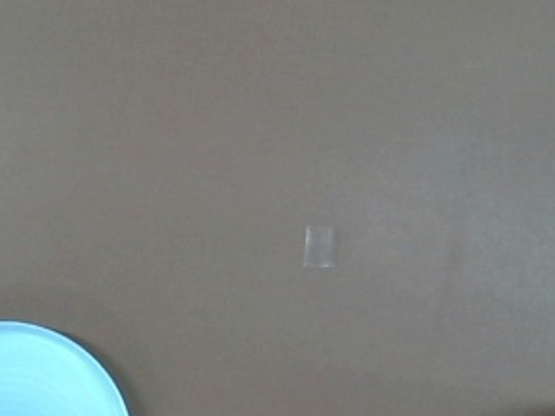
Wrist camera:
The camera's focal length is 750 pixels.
Measured from the camera, the spot at pixel column 372, row 167 is 56 centimetres away.
The spot at pixel column 200, row 304 appears at a camera distance of 54 centimetres.
The spot at pixel column 391, row 209 sits 56 centimetres from the camera.
The 3D distance between the spot at pixel column 200, row 304 and the spot at pixel column 364, row 246 comes to 13 centimetres.
Judging by eye, the spot at pixel column 364, row 246 is 56 centimetres from the camera.
